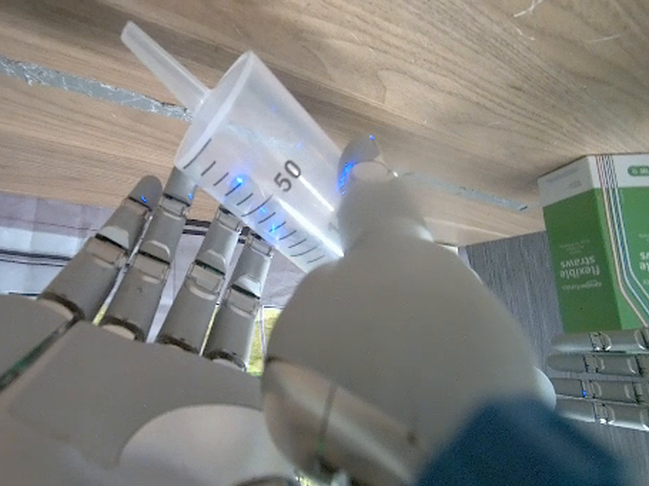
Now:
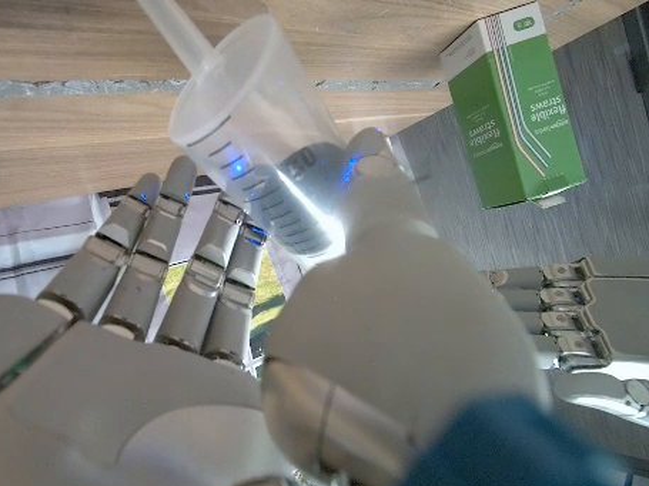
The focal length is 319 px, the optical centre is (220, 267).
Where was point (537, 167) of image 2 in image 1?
[641, 318]
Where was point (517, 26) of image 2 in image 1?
[631, 171]
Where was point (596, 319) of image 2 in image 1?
out of view
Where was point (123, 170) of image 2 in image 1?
[198, 202]
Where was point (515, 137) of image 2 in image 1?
[618, 280]
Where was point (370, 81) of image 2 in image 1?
[457, 186]
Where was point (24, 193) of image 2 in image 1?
[107, 196]
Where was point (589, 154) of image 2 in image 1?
out of view
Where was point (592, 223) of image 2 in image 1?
out of view
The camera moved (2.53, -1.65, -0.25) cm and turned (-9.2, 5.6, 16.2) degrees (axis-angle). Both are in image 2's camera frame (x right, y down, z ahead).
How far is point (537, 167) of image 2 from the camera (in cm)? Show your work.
Same point in image 1: (641, 318)
Lens distortion: small, but non-square pixels can throw off triangulation
Depth by eye: about 35.6 cm
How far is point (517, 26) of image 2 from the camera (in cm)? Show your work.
Same point in image 1: (631, 171)
Lens distortion: small, but non-square pixels can throw off triangulation
Depth by eye: about 35.3 cm
